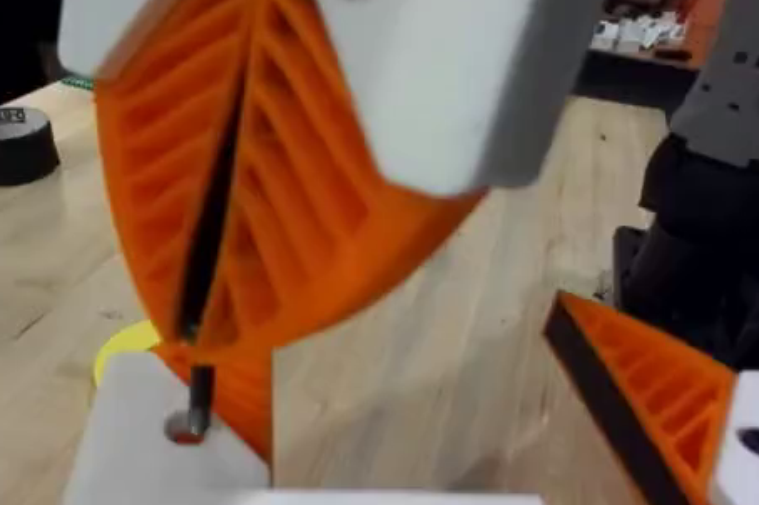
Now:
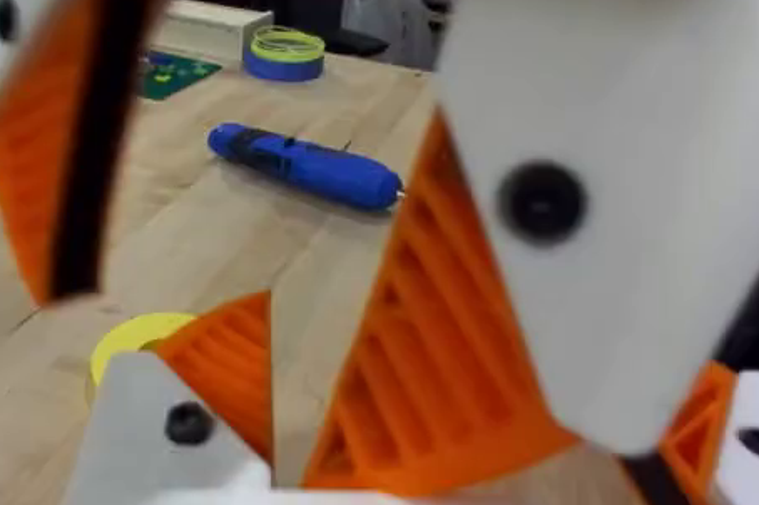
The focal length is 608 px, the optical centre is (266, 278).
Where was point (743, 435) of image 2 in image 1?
[742, 435]
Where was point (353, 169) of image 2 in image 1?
hidden
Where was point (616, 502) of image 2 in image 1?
[622, 501]
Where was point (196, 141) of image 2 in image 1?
hidden
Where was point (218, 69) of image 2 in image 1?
hidden
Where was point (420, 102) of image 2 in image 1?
hidden
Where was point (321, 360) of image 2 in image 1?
[324, 362]
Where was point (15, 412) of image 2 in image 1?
[19, 419]
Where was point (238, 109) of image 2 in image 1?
hidden
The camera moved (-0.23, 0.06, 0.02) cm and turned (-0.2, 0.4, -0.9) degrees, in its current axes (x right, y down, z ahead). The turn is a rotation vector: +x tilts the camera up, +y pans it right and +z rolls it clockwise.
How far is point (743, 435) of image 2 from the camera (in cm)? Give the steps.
Same point in image 1: (742, 435)
Lens distortion: small
Corrected for the turn = (742, 435) rotated by (0.2, -0.4, 0.9) degrees = (732, 439)
Parallax in x = 732 - 743 = -11 px
Pixels from centre = 732 - 266 = 466 px
Depth = (focal length · move right - pixels from centre · move ahead) / parallax = (608 · (-0.23) - 466 · 0.02) / (-11) = (-139.84 - 9.32) / (-11) = -149.16 / (-11) = 13.6 cm
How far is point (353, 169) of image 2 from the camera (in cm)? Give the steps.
Same point in image 1: hidden, so can't triangulate
Estimated depth ≈ 55.3 cm
